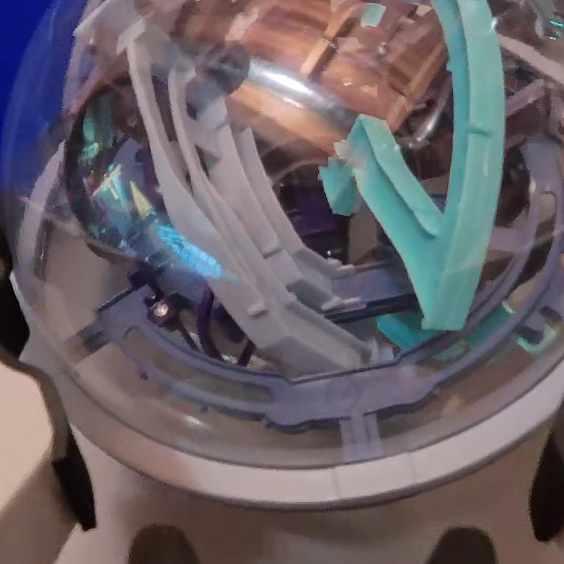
[request] Tell me which of pixel (213,510) and pixel (139,118) is more distant from the lens.
[reply] Pixel (213,510).
[request] For this image, is pixel (542,24) less than 0.25m away from the camera? Return a boolean.
[reply] True
[request] Report the depth value at pixel (333,151). Measure in m. Roughly is fine.
[reply] 0.11m.
[request] What's the distance from my viewpoint to pixel (244,207)? Measure in m. Roughly is fine.
[reply] 0.11m.
